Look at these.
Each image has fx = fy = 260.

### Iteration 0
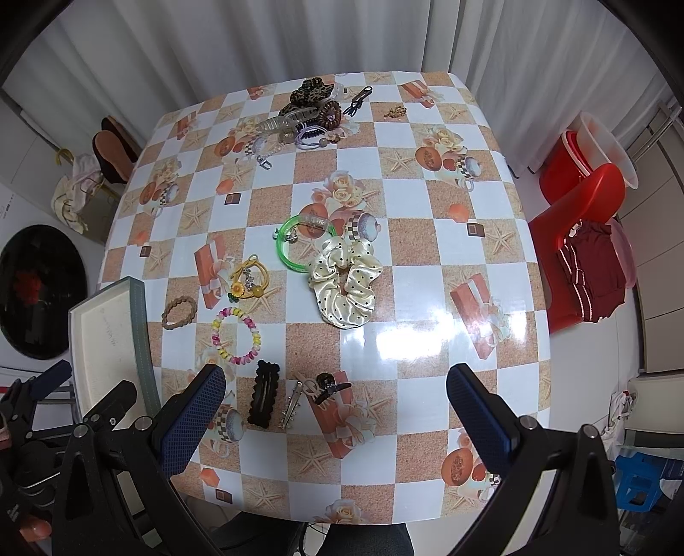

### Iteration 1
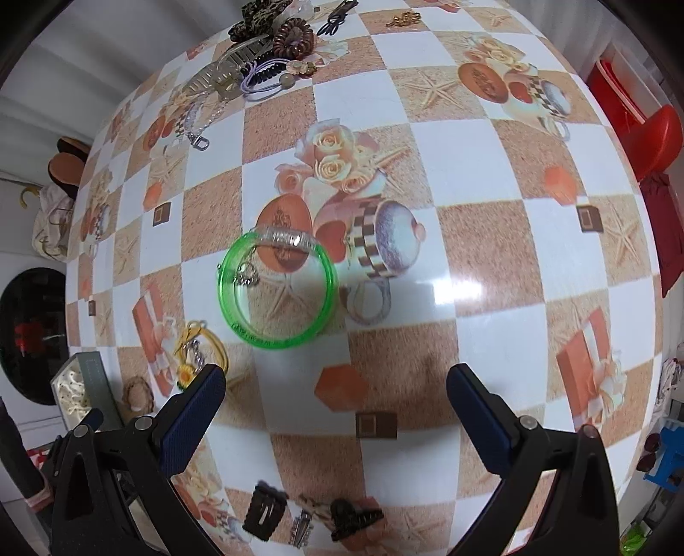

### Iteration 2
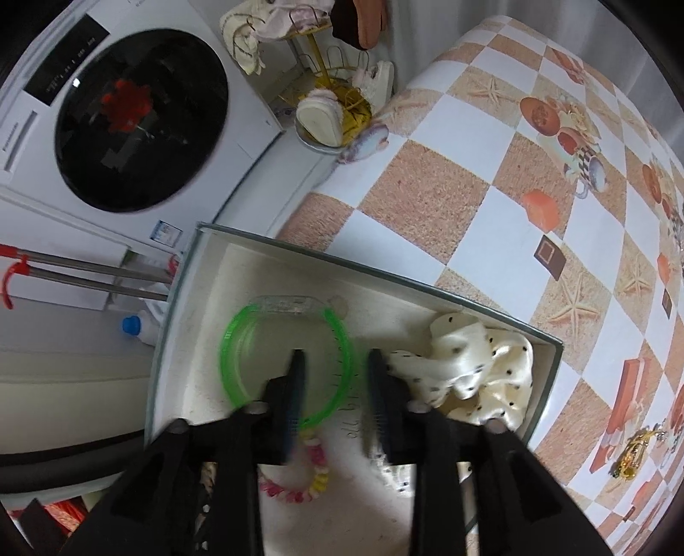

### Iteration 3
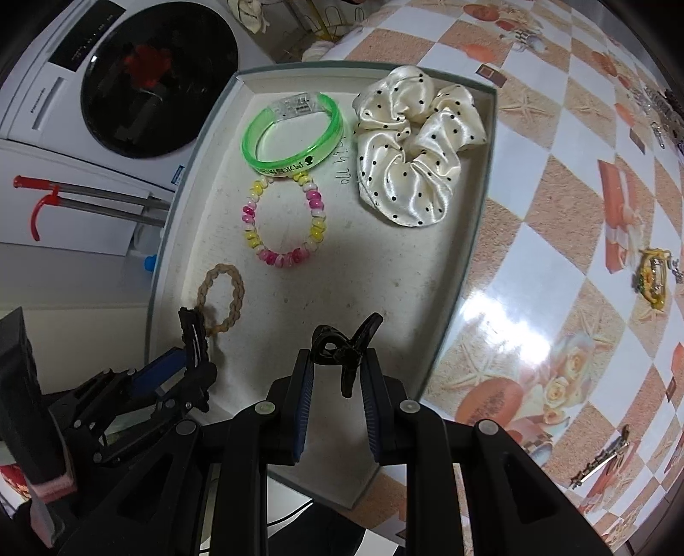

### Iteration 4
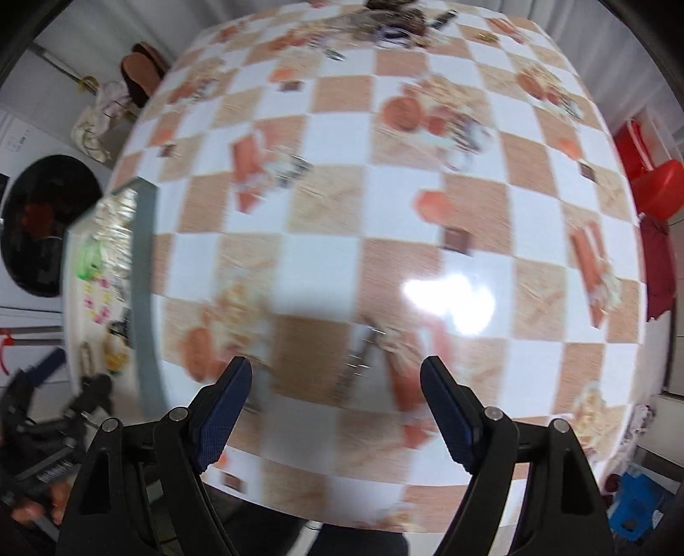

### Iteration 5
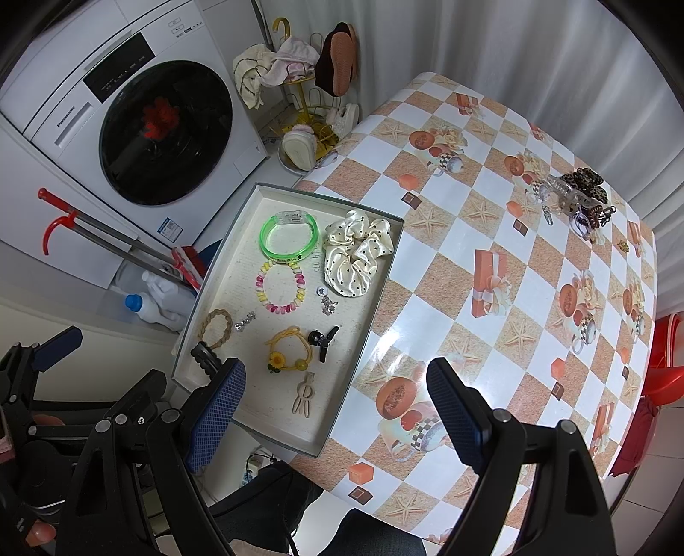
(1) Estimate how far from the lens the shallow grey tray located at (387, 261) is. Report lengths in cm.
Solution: Roughly 29.8 centimetres from the viewpoint.
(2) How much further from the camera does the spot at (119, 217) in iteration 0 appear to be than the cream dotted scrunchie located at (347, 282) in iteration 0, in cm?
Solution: The spot at (119, 217) in iteration 0 is 10.6 centimetres farther back.
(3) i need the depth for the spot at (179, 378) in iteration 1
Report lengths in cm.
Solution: About 17.4 centimetres from the camera.
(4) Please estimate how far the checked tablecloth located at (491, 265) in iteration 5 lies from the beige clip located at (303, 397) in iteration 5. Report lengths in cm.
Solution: Straight line: 29.5 centimetres.
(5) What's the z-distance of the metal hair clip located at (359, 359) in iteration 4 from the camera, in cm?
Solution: The camera is 19.2 centimetres from the metal hair clip located at (359, 359) in iteration 4.
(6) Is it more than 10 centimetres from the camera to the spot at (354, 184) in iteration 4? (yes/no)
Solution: Yes
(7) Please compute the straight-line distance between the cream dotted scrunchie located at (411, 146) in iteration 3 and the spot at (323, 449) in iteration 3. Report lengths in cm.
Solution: approx 20.8 centimetres
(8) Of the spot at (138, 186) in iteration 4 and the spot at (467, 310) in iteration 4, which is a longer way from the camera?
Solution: The spot at (138, 186) in iteration 4, I'd say.
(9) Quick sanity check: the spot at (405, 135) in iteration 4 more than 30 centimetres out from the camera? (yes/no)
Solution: No
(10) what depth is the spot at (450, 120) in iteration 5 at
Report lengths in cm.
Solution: It's 38.3 centimetres away.
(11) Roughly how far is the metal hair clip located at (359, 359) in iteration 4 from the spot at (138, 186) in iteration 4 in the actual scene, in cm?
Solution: It comes to 29.0 centimetres.
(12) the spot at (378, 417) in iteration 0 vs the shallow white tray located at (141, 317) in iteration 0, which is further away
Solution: The shallow white tray located at (141, 317) in iteration 0 sits farther back.
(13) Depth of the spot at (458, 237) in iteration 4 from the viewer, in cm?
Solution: I'd estimate 18.8 centimetres.
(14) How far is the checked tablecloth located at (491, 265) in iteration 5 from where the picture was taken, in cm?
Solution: 31.0 centimetres from the camera.
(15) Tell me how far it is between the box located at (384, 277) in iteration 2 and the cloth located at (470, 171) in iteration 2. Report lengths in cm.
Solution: Estimated: 10.3 centimetres.
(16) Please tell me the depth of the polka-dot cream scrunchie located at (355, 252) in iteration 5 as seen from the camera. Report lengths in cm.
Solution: 29.4 centimetres.
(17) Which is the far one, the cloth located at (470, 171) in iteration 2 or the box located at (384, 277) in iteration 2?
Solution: The cloth lies farther out.
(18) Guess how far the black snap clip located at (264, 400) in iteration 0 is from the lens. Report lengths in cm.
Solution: It's 28.0 centimetres away.
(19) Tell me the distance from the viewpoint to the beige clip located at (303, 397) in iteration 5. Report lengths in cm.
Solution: About 28.8 centimetres from the camera.
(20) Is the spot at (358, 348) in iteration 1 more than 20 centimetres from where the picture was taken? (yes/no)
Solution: No
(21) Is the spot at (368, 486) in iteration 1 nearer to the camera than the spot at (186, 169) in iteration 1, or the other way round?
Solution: the spot at (368, 486) in iteration 1
